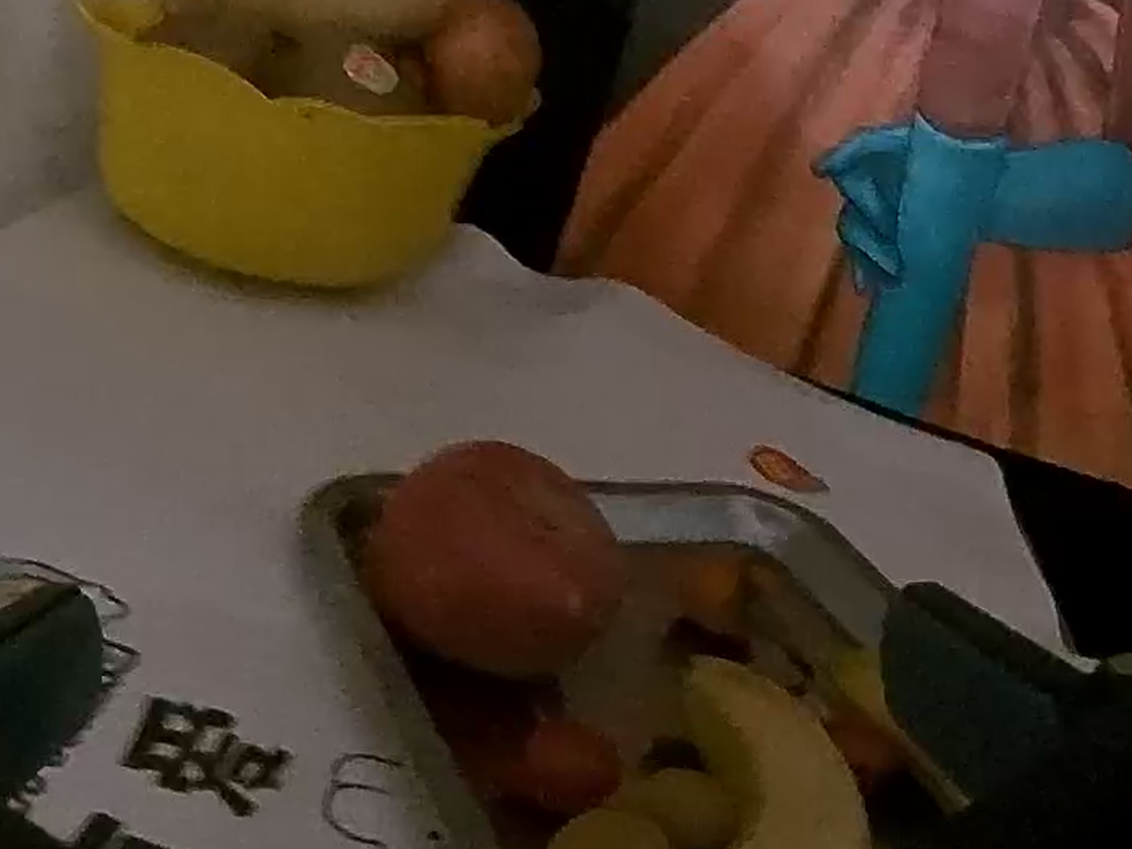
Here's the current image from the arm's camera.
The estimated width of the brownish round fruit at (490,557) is 70 millimeters.
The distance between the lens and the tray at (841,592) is 414 millimeters.
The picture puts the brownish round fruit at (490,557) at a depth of 312 millimeters.
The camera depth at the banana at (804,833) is 260 millimeters.
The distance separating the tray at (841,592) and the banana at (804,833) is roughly 164 millimeters.
